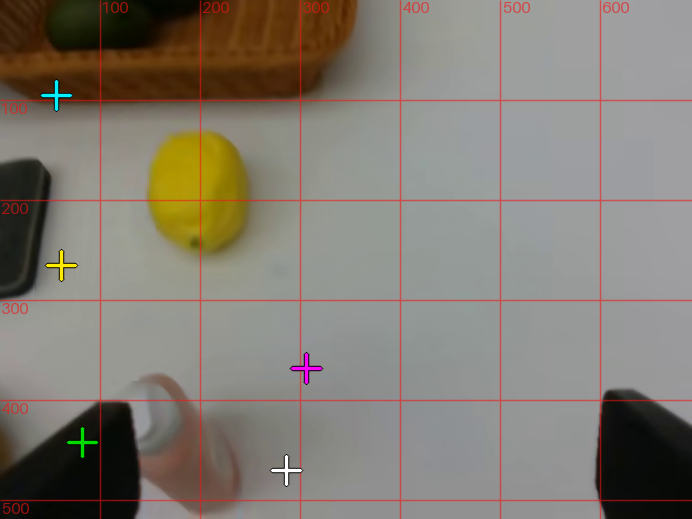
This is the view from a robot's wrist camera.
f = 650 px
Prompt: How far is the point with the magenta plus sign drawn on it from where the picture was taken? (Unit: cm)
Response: 37.6

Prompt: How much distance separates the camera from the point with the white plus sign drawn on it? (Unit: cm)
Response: 34.8

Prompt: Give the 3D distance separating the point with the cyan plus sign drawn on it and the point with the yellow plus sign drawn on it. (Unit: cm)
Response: 14.2

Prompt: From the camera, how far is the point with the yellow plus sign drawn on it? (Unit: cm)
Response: 42.0

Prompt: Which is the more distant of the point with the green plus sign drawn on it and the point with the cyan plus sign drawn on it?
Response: point with the cyan plus sign drawn on it

